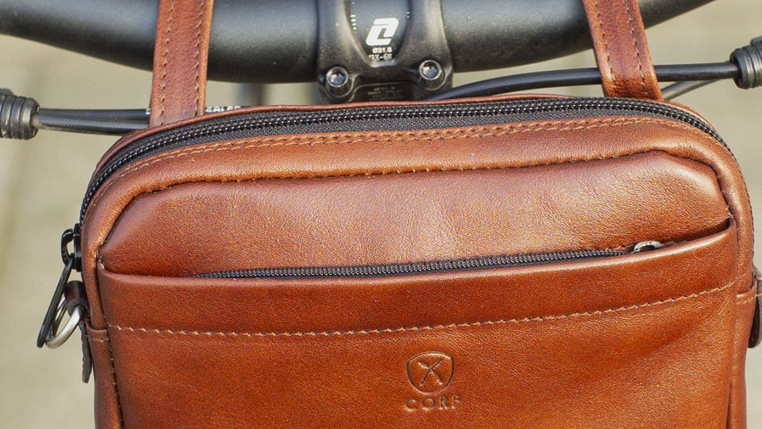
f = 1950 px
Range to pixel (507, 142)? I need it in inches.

22.5 inches

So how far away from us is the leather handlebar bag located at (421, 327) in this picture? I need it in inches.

23.0 inches

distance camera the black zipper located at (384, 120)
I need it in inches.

23.0 inches

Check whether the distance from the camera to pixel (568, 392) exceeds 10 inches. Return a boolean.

true

